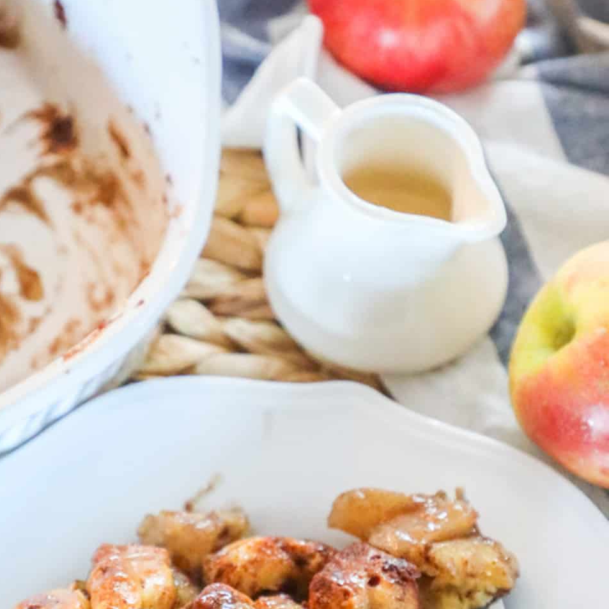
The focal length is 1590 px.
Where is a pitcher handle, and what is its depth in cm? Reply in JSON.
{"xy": [285, 137], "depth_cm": 47.2}
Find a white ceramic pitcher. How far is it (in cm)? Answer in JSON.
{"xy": [379, 248], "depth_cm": 45.0}
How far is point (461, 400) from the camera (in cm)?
48.1
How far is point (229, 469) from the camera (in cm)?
45.5
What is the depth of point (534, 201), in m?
0.51
